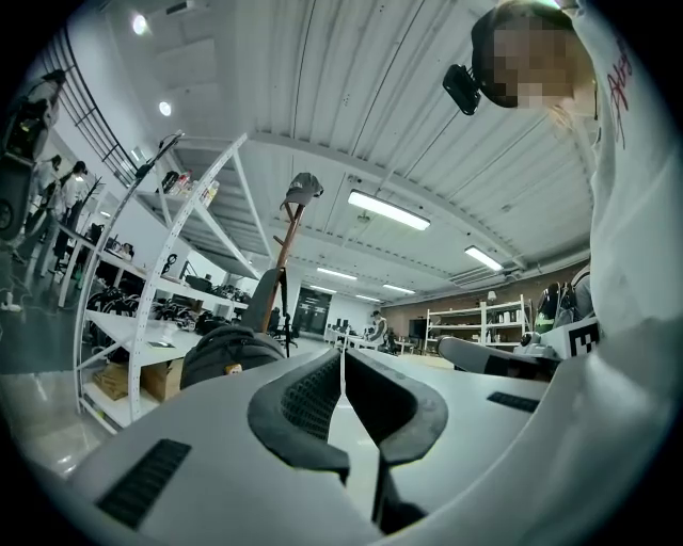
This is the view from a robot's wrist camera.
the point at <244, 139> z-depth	0.8 m
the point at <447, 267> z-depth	3.8 m
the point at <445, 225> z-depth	2.5 m
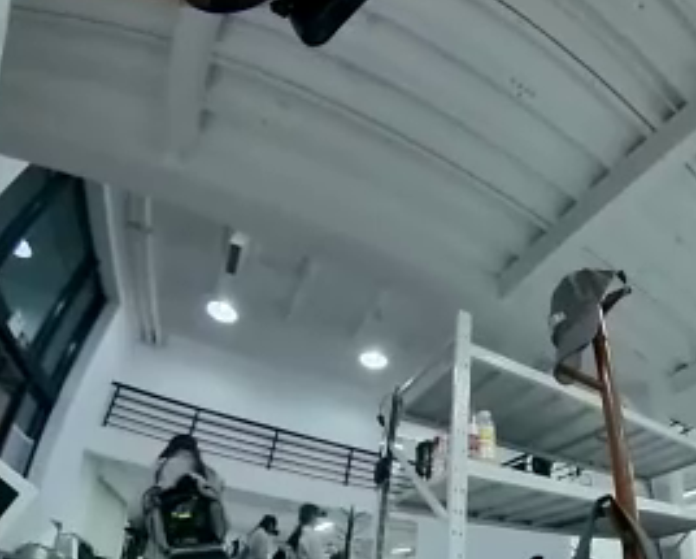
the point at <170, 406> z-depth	6.6 m
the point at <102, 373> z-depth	6.2 m
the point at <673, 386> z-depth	2.6 m
